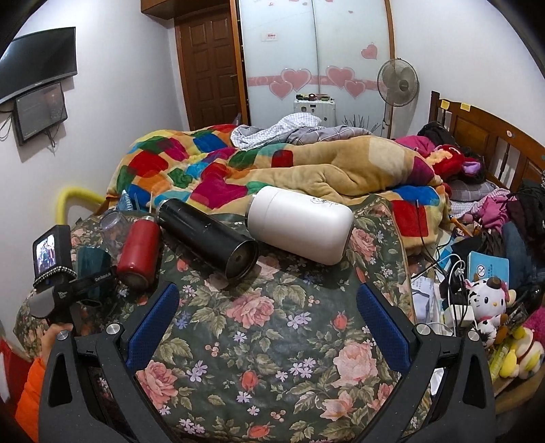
how wide the white flask at [309, 226] is (inches)? No need to be exact. Digits only. 3
Give me the range from the camera to the white flask at [309, 226]. Report lengths in inches. No need to be exact. Digits only. 10
What distance separates the white flask at [309, 226] from the patchwork quilt at [197, 168] (inches)? No need to be exact. Digits only. 27
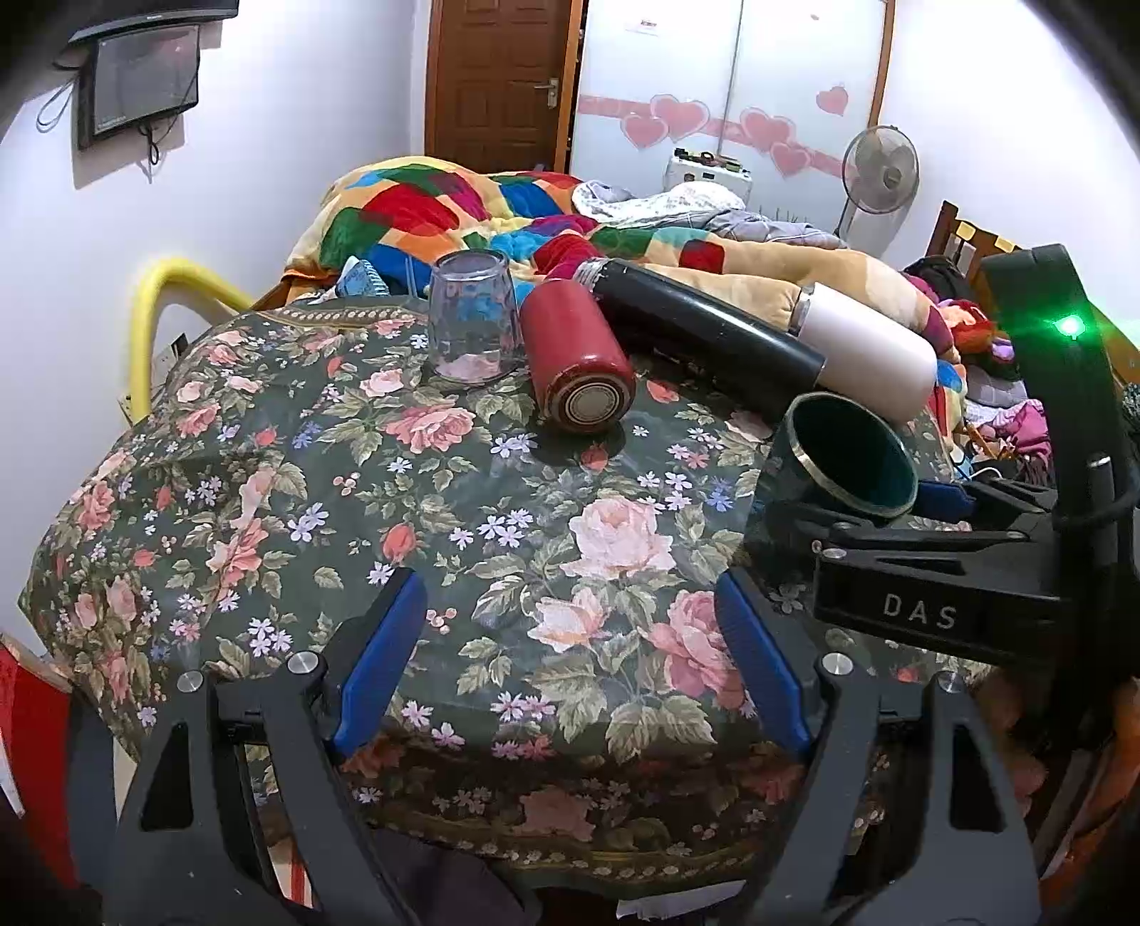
how wide the red flask at [583, 377] is (inches)? No need to be exact. Digits only. 2
Give me the range from the camera to the red flask at [583, 377]. Report lengths in inches. No need to be exact. Digits only. 10
What distance separates the fan at [881, 162] from the red flask at [583, 377] (inches)? No need to be exact. Digits only. 74
